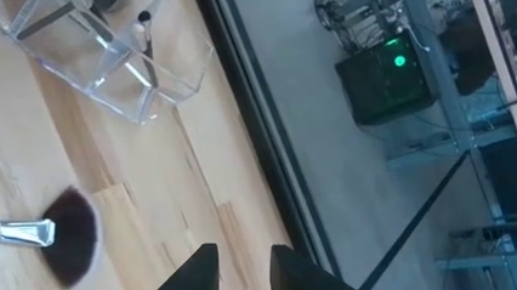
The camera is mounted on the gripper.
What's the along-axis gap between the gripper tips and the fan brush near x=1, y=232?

130 millimeters.

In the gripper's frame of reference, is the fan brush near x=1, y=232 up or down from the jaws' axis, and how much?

59 millimeters down.

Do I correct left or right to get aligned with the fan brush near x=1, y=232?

Left.

